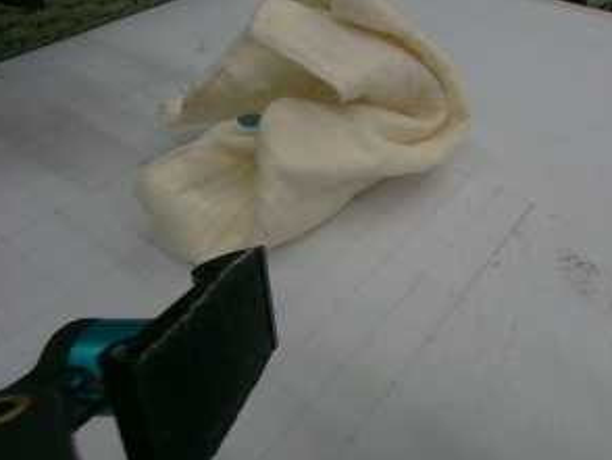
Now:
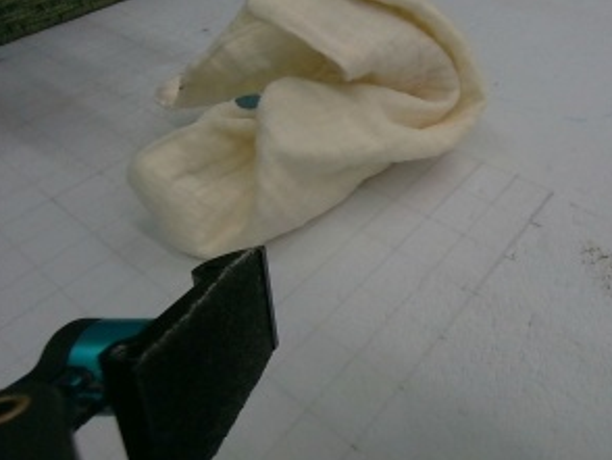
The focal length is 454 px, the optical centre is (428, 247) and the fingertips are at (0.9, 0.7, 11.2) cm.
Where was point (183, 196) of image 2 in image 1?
[188, 208]
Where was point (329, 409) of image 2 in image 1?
[327, 404]
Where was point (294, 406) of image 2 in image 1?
[294, 403]
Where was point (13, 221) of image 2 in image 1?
[20, 232]
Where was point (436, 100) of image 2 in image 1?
[424, 119]
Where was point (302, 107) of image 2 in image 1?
[301, 125]
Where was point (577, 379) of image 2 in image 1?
[555, 376]
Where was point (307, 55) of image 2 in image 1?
[304, 78]
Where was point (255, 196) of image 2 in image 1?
[256, 208]
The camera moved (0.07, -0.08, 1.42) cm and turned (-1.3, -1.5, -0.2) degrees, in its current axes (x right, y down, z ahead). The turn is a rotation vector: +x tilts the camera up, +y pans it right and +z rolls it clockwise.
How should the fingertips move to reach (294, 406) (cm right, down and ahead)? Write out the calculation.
Same point in image 1: (294, 403)
Lens distortion: small
Without the rotation = (294, 403) rotated by (1.3, 1.5, 0.2) degrees = (307, 390)
Disparity in y = 390 - 406 = -16 px
Pixels from centre = 390 - 247 = 143 px
Depth = (focal length · move down - pixels from centre · move ahead) / disparity = (454 · (-0.08) - 143 · 1.42) / (-16) = (-36.32 - 203.06) / (-16) = -239.38 / (-16) = 15.0 cm
Right of the camera = (x - centre x) · depth / focal length = (294 - 428) · 15.0 / 454 = -4.4 cm
Down from the camera = (y - centre y) · depth / focal length = (406 - 247) · 15.0 / 454 = 5.3 cm
Offset = (right, down, depth) - fingertips = (-4.4, 5.3, 15.0) - (0.9, 0.7, 11.2) = (-5.3, 4.6, 3.8) cm
Is that point where the fingertips would close? no
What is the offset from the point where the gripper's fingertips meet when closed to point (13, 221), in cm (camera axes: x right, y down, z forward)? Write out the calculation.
Same point in image 1: (20, 232)
Lens distortion: small
Without the rotation = (20, 232) rotated by (1.3, 1.5, 0.2) degrees = (41, 221)
Disparity in x = 41 - 13 = 28 px
Pixels from centre = 41 - 428 = -387 px
Depth = (focal length · move right - pixels from centre · move ahead) / disparity = (454 · 0.07 - (-387) · 1.42) / 28 = (31.78 - (-549.54)) / 28 = 581.32 / 28 = 20.8 cm
Right of the camera ≈ -19.2 cm
Down from the camera ≈ -1.2 cm
Offset = (right, down, depth) - fingertips = (-19.2, -1.2, 20.8) - (0.9, 0.7, 11.2) = (-20.1, -1.9, 9.6) cm
Is that point where the fingertips would close? no
